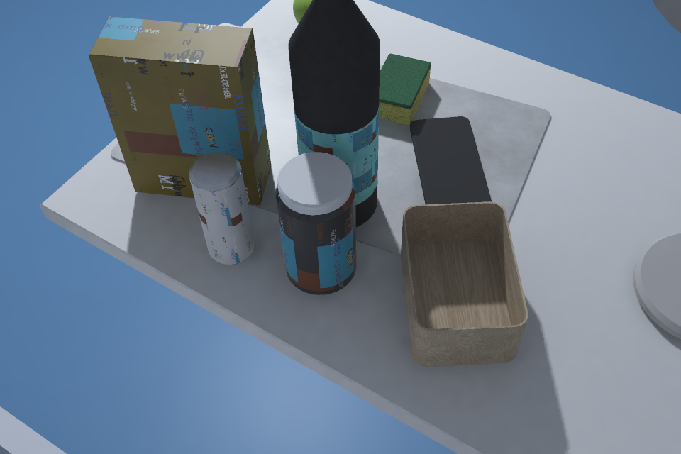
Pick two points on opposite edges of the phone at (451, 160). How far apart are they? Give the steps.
Physical span ≈ 7.8 cm
Endpoints: (417, 168), (479, 155)
Apparent span = √((479 - 417)² + (168 - 155)²) = 63 px
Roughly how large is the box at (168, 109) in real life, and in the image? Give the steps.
Physical span ≈ 17.0 cm
Endpoints: (105, 104), (263, 117)
Apparent span = √((263 - 105)² + (117 - 104)²) = 159 px
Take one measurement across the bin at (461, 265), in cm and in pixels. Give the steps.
Physical span ≈ 17.1 cm
Endpoints: (455, 203), (472, 363)
Apparent span = √((472 - 455)² + (363 - 203)²) = 161 px
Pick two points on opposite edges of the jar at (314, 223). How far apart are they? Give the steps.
Physical span ≈ 7.6 cm
Endpoints: (279, 224), (355, 222)
Apparent span = √((355 - 279)² + (224 - 222)²) = 76 px
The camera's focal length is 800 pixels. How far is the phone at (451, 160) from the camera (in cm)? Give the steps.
Depth = focal length · physical span / apparent span = 800 · 7.8 / 63 = 99.0 cm
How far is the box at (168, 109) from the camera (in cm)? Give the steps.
Depth = focal length · physical span / apparent span = 800 · 17.0 / 159 = 85.5 cm
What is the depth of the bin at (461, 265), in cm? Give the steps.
Depth = focal length · physical span / apparent span = 800 · 17.1 / 161 = 85.0 cm
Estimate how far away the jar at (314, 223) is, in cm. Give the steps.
Depth = focal length · physical span / apparent span = 800 · 7.6 / 76 = 80.0 cm
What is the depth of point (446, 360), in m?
0.796
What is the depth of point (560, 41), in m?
2.565
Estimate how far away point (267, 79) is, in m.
1.083
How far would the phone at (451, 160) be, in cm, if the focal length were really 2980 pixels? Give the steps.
Depth = focal length · physical span / apparent span = 2980 · 7.8 / 63 = 369.0 cm
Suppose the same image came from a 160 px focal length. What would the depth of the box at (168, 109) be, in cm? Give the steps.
Depth = focal length · physical span / apparent span = 160 · 17.0 / 159 = 17.1 cm
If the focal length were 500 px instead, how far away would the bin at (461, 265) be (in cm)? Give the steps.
Depth = focal length · physical span / apparent span = 500 · 17.1 / 161 = 53.1 cm
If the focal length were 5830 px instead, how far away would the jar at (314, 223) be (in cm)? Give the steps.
Depth = focal length · physical span / apparent span = 5830 · 7.6 / 76 = 583.0 cm
